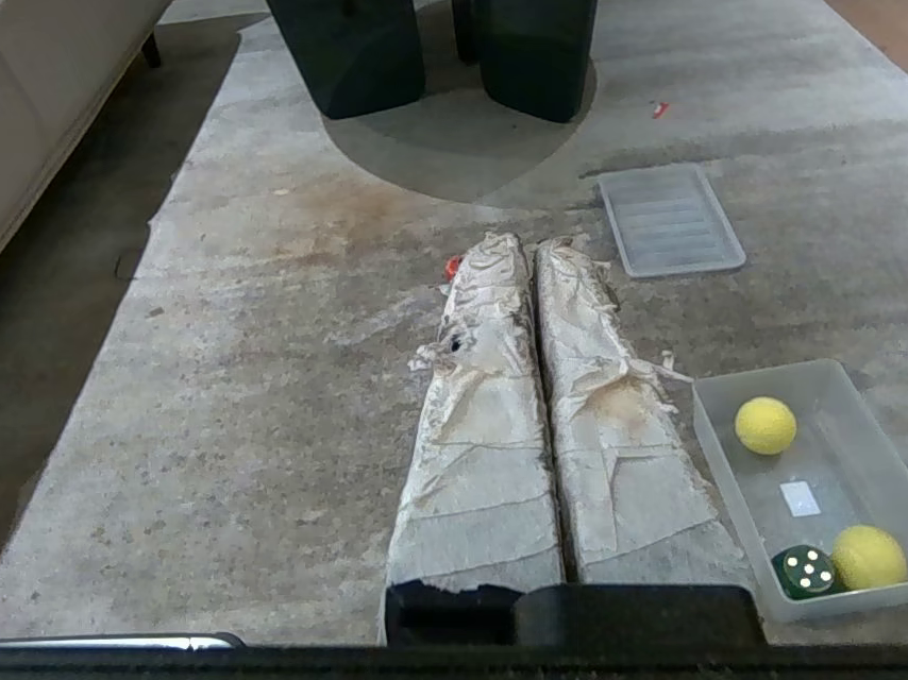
[INFO] the green die located at (804, 570) distance from the yellow-green ball located at (767, 423): 17 cm.
[INFO] the green die z-depth: 67 cm.
[INFO] the green die width: 5 cm.
